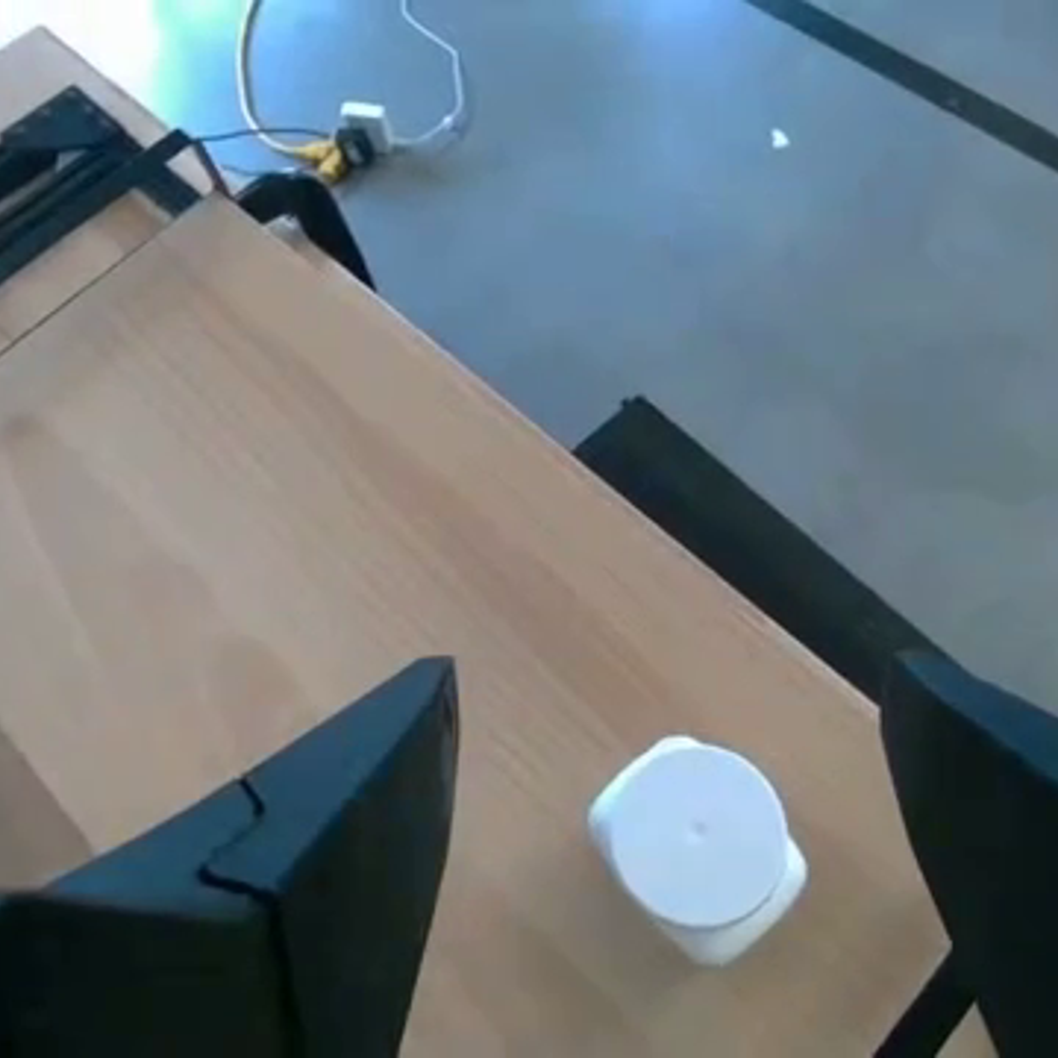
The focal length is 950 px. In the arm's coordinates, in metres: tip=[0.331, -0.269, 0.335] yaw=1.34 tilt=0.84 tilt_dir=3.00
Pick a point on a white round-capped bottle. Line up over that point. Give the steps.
White round-capped bottle: at (697, 847)
Going straight down, the gripper lands at: (688, 846)
Offset right in the picture ≈ 0.002 m
Offset up in the picture ≈ 0.000 m
Picture right, in the arm's axes = (cos(yaw), sin(yaw)) = (cos(1.34), sin(1.34)) = (0.229, 0.973)
Picture up, in the arm's axes = (-sin(yaw), cos(yaw)) = (-0.973, 0.229)
Move = offset right × picture right + offset up × picture up = 0.002 × (0.229, 0.973) + 0.000 × (-0.973, 0.229) = (0.000, 0.002) m
New position = tip + move = (0.331, -0.269) + (0.000, 0.002) = (0.331, -0.267) m
Length of the move = √(0.000² + 0.002²) = 0.002 m
Already lined up (within 0.02 m)? 0.002 < 0.02, so yes
